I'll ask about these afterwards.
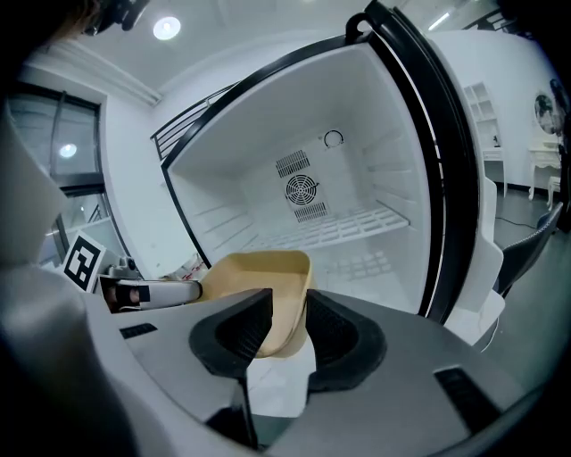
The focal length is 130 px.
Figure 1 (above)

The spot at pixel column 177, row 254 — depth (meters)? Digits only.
2.340
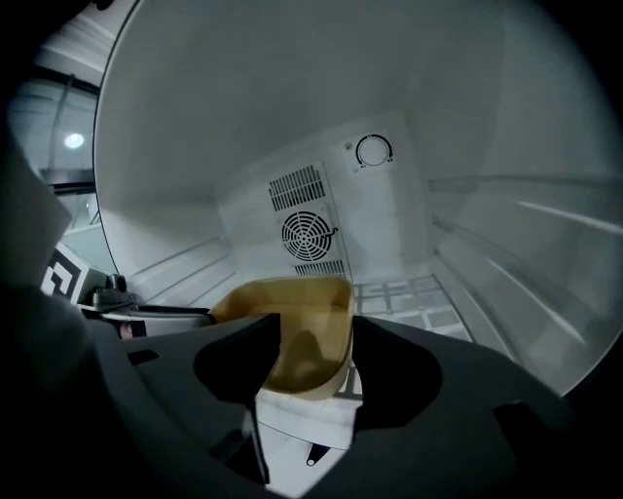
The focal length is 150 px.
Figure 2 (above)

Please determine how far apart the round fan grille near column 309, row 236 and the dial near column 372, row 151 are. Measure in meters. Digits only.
0.145
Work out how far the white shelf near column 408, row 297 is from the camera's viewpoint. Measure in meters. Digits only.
0.157
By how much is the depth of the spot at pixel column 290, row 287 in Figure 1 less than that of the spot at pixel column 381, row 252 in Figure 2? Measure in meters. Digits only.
0.053
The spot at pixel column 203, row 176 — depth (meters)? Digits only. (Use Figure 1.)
0.282
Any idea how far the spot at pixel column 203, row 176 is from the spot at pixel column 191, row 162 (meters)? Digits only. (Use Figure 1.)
0.059
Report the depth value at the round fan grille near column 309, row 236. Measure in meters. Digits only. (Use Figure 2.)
0.217
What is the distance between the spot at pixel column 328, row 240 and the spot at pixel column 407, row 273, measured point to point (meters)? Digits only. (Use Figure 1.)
0.173
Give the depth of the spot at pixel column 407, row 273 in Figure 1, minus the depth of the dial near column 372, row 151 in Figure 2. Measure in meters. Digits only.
0.035
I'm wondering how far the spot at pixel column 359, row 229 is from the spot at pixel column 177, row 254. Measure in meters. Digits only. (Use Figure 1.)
3.280
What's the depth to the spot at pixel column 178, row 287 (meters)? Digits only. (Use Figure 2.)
0.179
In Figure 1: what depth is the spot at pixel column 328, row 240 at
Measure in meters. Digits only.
0.213
